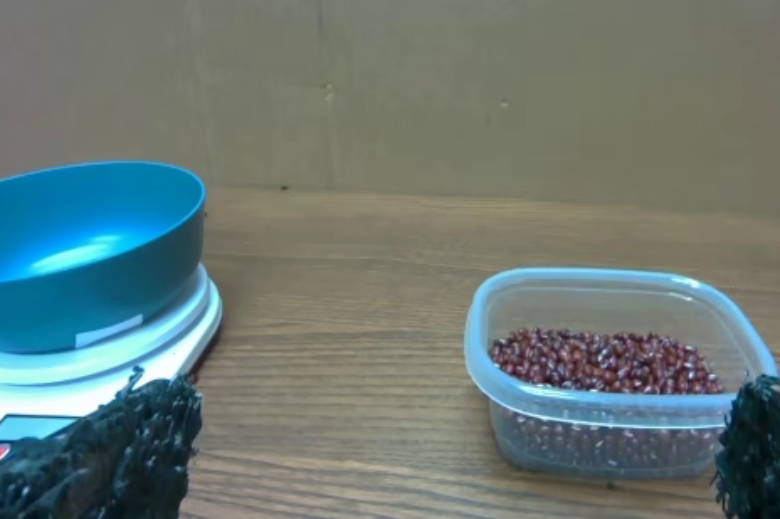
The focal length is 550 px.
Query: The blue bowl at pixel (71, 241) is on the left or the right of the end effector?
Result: Left
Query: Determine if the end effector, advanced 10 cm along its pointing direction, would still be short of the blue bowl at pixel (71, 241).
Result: Yep
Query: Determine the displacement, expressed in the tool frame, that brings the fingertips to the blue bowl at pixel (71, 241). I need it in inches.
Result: Left: 11.7 in, down: 4.5 in, forward: 11.2 in
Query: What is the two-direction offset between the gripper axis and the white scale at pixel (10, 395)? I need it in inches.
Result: Left: 10.2 in, down: 5.9 in
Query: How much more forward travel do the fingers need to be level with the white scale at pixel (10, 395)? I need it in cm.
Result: 16.3 cm
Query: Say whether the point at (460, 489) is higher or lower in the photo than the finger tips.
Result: Lower
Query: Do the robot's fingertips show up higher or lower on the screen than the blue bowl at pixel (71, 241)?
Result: Lower
